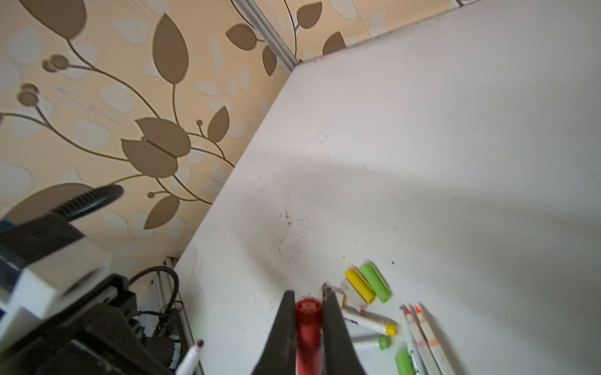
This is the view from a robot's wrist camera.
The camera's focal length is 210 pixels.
Q1. In the actual world, the surface at 217,102 is how far from the red pen cap at 308,324?
A1. About 70.0 cm.

Q2. Estimate depth: the red pen cap at 308,324.
A2. About 7.3 cm.

Q3. please estimate depth for the surface at 454,214
A3. About 22.5 cm.

Q4. camera to the surface at 217,102 distance pls
A4. About 65.1 cm.

